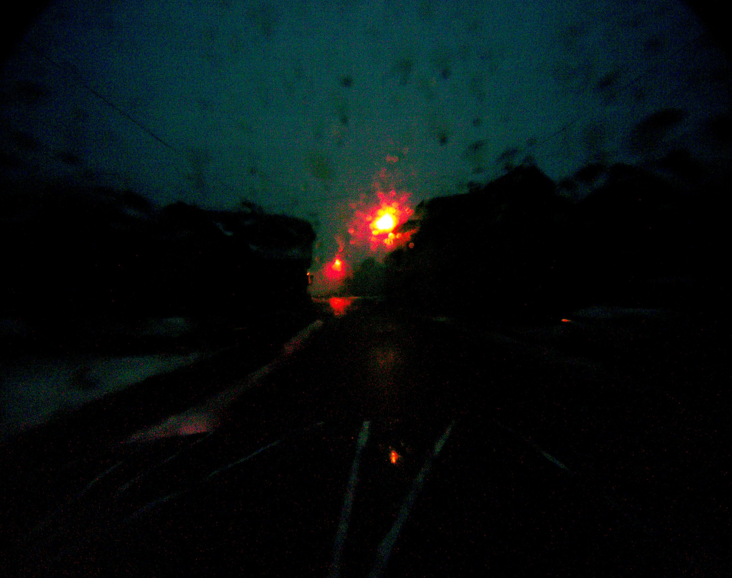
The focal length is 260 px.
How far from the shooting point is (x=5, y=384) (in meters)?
4.03

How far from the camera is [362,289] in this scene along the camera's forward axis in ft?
234

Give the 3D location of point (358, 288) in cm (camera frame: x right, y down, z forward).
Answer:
(-237, -103, 7102)

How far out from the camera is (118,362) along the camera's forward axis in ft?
17.6

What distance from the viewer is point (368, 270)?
71.0m

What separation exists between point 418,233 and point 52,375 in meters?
26.8

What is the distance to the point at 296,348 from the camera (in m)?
6.81

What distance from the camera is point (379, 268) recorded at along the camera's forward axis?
239ft

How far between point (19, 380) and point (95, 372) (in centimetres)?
92

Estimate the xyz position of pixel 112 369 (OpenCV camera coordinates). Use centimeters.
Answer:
(-495, 151, 498)

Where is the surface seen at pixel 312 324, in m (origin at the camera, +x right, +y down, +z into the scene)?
(-2.78, 1.65, 12.96)

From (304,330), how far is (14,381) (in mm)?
7054

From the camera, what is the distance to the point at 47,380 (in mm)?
4408

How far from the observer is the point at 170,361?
5.64 meters

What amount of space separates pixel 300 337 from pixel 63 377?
5505 mm

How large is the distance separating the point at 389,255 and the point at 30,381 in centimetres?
2958

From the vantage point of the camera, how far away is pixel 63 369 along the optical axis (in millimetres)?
4921
